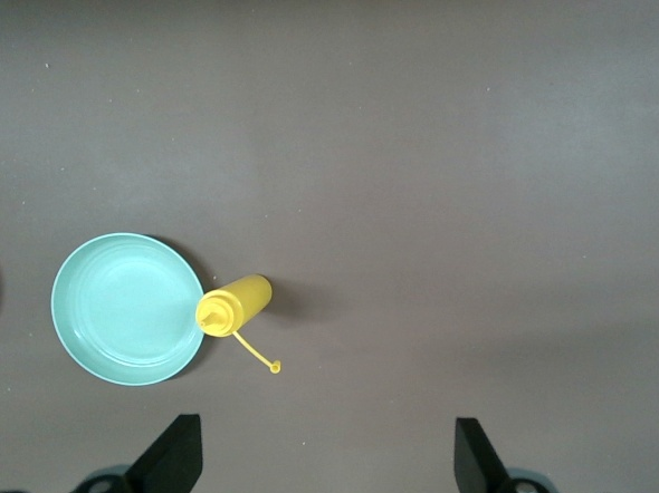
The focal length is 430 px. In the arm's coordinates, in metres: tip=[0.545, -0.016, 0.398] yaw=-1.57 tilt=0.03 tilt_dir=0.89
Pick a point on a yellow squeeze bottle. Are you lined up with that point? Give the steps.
Yellow squeeze bottle: at (225, 309)
Spot straight below the gripper: (355, 285)
Gap right in the image: about -0.121 m
Gap up in the image: about -0.002 m
Image right, in the arm's axes = (cos(yaw), sin(yaw)) = (cos(-1.57), sin(-1.57)) = (0.001, -1.000)
Image up, in the arm's axes = (-sin(yaw), cos(yaw)) = (1.000, 0.001)
Move = gap right * image right + gap up * image up = -0.121 * (0.001, -1.000) + (-0.002) * (1.000, 0.001) = (-0.002, 0.121) m
Goal = tip + move = (0.545, -0.016) + (-0.002, 0.121) = (0.543, 0.105) m
Length of the move = sqrt((-0.002)^2 + 0.121^2) = 0.121 m
Lined up (within 0.02 m)? 0.121 >= 0.02, so no
